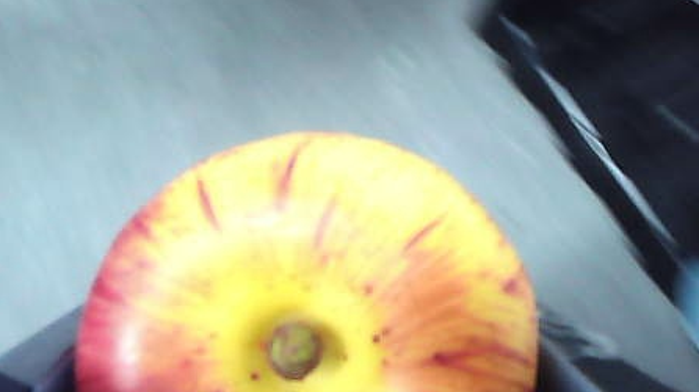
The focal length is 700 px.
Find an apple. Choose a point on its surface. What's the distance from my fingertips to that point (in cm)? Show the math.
Where the fingertips would meet: pixel (309, 301), depth ≈ 13.4 cm
Apple: pixel (309, 315), depth ≈ 9.4 cm
Ahead = object depth − fingertip depth = 9.4 − 13.4 = -4.0 cm
Right of the fingertips ≈ 0.0 cm
Down from the fingertips ≈ -0.6 cm
Total distance = √(ahead² + right² + down²) = √((-4.0)² + 0.0² + (-0.6)²) = 4.0 cm
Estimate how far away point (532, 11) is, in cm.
35.1
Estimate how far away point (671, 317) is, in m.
0.334
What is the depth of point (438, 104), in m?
0.367
